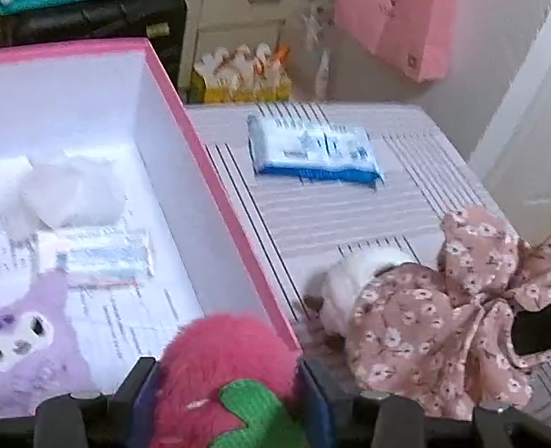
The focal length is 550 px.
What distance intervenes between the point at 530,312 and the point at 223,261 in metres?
0.190

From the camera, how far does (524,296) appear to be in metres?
0.189

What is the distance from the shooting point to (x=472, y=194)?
57.3cm

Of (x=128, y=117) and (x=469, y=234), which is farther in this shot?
(x=128, y=117)

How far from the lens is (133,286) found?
383 mm

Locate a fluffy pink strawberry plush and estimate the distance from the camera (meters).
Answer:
(219, 385), 0.137 meters

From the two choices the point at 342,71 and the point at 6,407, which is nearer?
the point at 6,407

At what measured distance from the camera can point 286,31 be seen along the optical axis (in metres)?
1.433

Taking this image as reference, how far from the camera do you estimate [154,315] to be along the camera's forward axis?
372mm

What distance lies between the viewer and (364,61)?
131.1 cm

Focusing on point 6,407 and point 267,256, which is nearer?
point 6,407

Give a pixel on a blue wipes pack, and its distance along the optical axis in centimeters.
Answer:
[314,147], 52.1 centimeters

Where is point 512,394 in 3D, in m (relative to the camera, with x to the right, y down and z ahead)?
(0.088, 0.061, 0.180)

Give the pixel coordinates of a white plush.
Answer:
(355, 279)

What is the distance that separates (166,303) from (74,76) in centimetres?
19.3

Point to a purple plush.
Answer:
(13,356)

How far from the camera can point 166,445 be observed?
134 mm

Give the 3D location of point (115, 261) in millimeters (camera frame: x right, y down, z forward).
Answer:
(-110, 26, 367)

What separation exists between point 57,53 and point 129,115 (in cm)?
9.0

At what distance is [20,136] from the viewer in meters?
0.420

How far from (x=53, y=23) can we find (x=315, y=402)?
3.029 ft

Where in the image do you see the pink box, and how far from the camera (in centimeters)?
(219, 202), 32.2 centimeters
